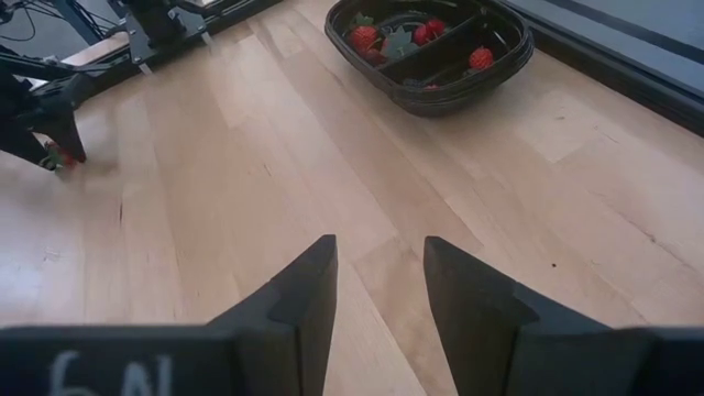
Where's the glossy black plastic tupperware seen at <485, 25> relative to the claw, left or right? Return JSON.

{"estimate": "right"}

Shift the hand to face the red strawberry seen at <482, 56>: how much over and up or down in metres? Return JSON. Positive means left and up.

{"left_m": -0.121, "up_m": 0.064}

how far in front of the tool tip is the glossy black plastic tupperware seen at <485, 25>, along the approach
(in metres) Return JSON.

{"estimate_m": 0.320}

